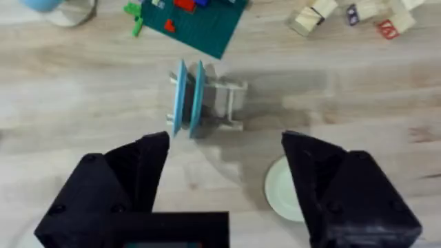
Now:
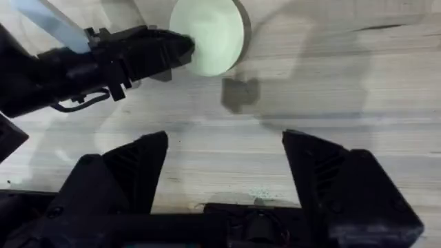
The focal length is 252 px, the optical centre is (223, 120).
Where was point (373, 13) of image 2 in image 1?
[429, 166]
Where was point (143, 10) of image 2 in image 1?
[243, 167]
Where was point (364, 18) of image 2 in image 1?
[424, 169]
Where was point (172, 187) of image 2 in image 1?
out of view
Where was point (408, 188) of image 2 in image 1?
out of view
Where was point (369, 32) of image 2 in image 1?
[430, 179]
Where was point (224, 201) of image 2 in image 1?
out of view
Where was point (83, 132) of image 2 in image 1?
out of view
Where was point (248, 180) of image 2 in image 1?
out of view
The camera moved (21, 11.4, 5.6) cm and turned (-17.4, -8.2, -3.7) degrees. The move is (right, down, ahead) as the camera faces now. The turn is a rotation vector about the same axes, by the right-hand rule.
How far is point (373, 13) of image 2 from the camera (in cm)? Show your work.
Match in image 1: (429, 166)
Lens distortion: small
Without the rotation = (429, 166) rotated by (17.4, 8.2, 3.7) degrees = (491, 106)
Shift in x = 491 - 373 = 118 px
Pixels from centre = 491 - 223 = 268 px
Depth = (focal length × move right - pixels from centre × move ahead) / shift = (252 × 21 - 268 × 5.6) / 118 = (5292 - 1500.8) / 118 = 3791.2 / 118 = 32.1 cm
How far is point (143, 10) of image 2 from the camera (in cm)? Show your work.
Match in image 1: (243, 167)
Lens distortion: small
Without the rotation = (243, 167) rotated by (17.4, 8.2, 3.7) degrees = (279, 92)
Shift in x = 279 - 143 = 136 px
Pixels from centre = 279 - 223 = 56 px
Depth = (focal length × move right - pixels from centre × move ahead) / shift = (252 × 21 - 56 × 5.6) / 136 = (5292 - 313.6) / 136 = 4978.4 / 136 = 36.6 cm
